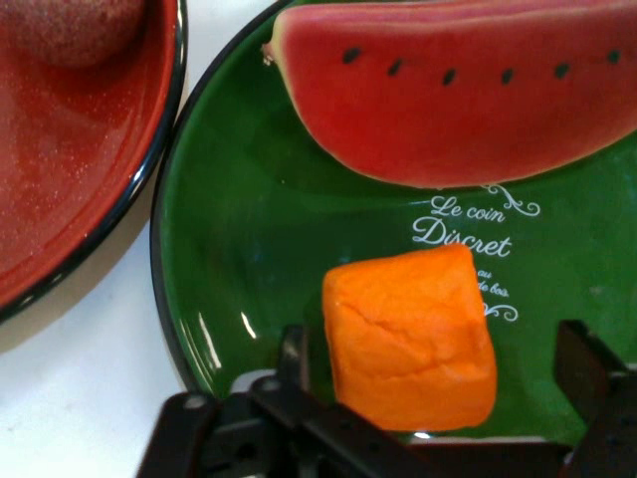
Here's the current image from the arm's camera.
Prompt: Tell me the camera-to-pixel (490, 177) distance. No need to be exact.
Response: 9 inches

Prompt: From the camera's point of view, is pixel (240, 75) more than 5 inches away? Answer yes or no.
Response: yes

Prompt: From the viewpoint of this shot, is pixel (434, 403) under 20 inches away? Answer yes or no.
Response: yes

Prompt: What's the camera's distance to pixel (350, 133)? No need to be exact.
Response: 8 inches

